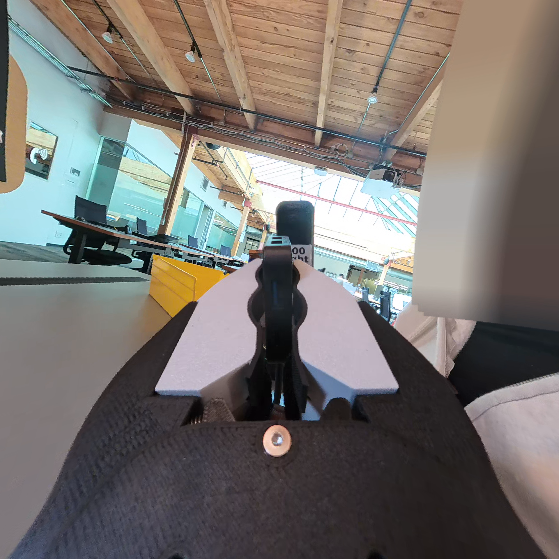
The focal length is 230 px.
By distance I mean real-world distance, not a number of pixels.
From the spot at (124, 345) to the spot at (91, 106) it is 6.35 m.
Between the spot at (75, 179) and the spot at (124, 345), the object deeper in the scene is the spot at (75, 179).
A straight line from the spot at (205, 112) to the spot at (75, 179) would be 2.88 m long.
